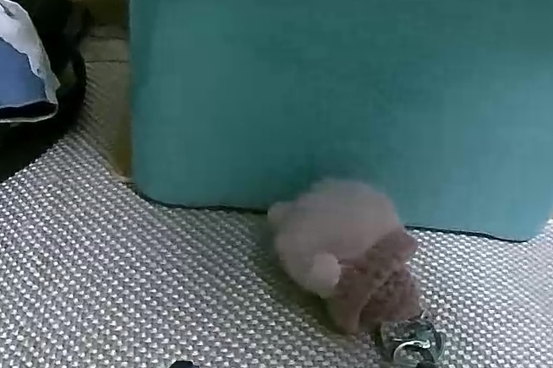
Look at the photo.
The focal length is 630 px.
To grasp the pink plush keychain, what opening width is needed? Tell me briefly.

0.046 m, roughly.

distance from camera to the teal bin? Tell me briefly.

The teal bin sits about 0.224 m away.

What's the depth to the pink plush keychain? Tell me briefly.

Around 0.234 m.

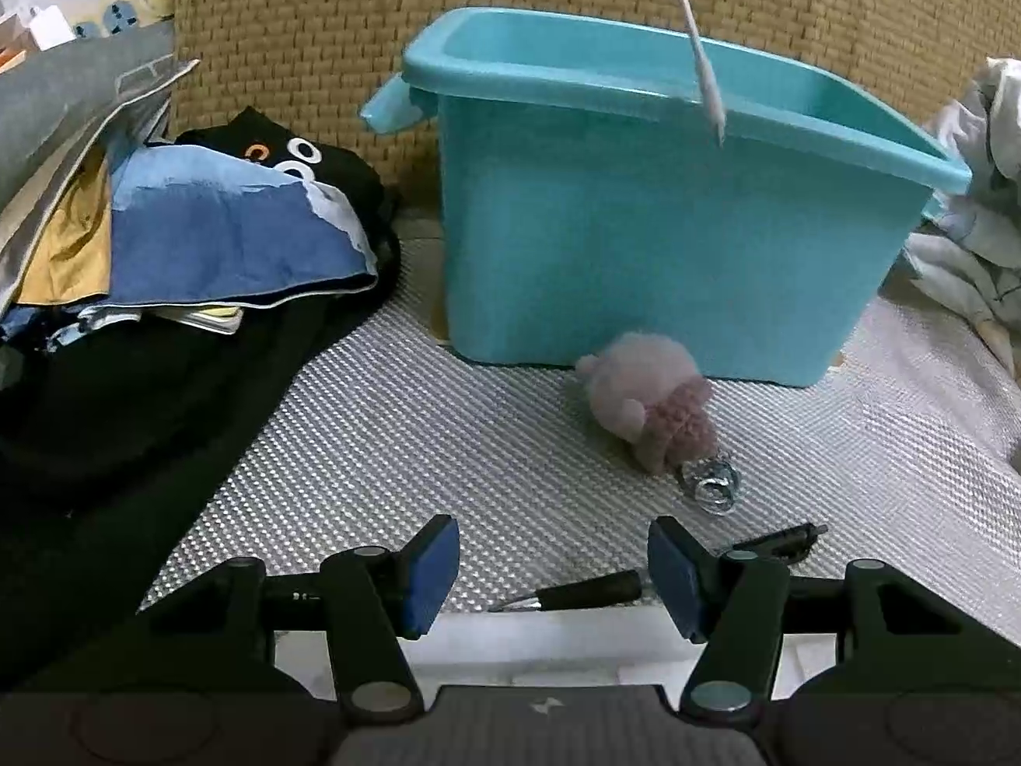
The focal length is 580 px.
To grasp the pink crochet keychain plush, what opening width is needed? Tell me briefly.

0.049 m, roughly.

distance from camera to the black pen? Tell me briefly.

The black pen sits about 0.193 m away.

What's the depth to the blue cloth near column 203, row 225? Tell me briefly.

Around 0.255 m.

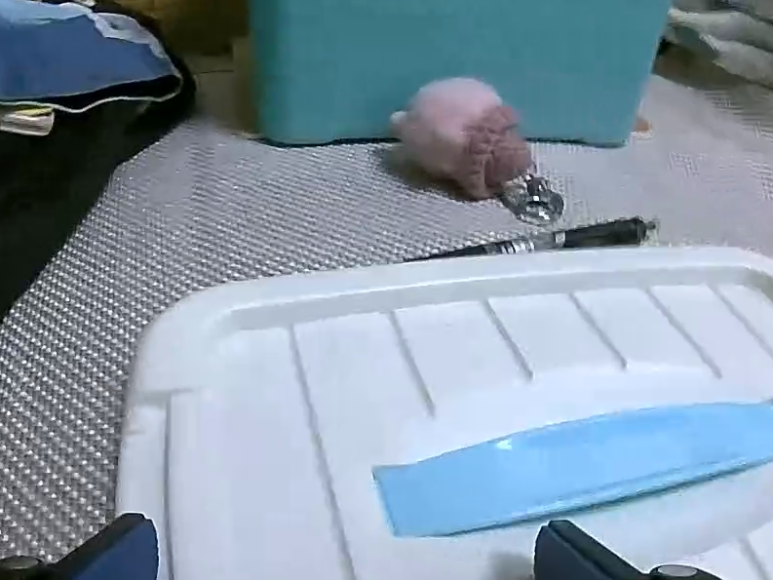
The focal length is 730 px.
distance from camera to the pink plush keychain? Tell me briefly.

The pink plush keychain sits about 0.307 m away.

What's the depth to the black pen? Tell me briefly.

Around 0.298 m.

